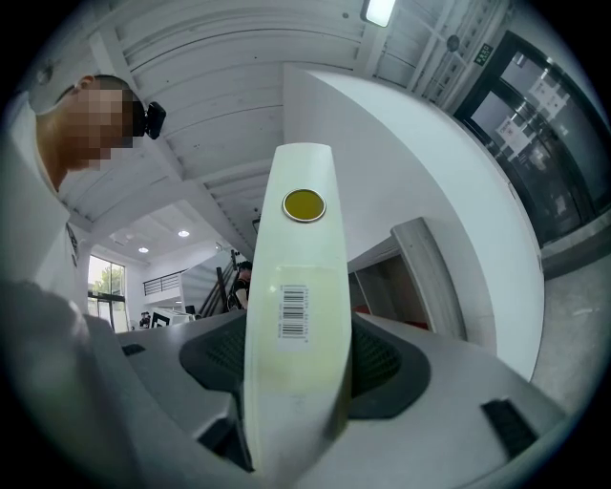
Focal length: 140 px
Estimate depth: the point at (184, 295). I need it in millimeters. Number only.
2578
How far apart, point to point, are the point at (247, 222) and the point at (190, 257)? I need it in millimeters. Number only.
5741
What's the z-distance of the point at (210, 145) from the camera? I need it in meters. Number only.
1.23
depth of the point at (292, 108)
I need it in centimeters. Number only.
93
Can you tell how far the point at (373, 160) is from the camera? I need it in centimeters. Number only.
43
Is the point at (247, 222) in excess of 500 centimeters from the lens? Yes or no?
no
